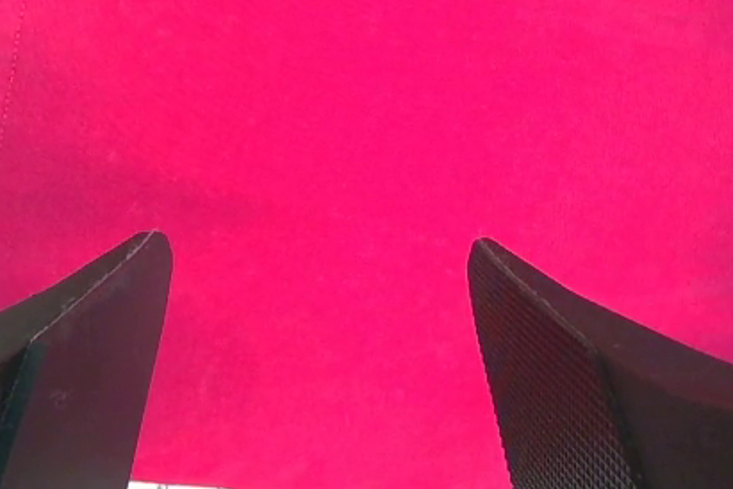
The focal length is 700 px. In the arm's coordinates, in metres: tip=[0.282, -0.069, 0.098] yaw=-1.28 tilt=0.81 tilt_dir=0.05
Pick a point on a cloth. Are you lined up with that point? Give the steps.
Cloth: at (387, 56)
Going straight down, the gripper lands at: (255, 201)
Offset right in the image ≈ 0.042 m
Offset up in the image ≈ 0.048 m
Image right, in the arm's axes = (cos(yaw), sin(yaw)) = (cos(-1.28), sin(-1.28)) = (0.287, -0.958)
Image up, in the arm's axes = (-sin(yaw), cos(yaw)) = (0.958, 0.287)
Move = offset right × image right + offset up × image up = 0.042 × (0.287, -0.958) + 0.048 × (0.958, 0.287) = (0.058, -0.026) m
New position = tip + move = (0.282, -0.069) + (0.058, -0.026) = (0.340, -0.095) m
Length of the move = √(0.058² + (-0.026)²) = 0.064 m
Lined up (within 0.02 m)? 0.064 ≥ 0.02, so no
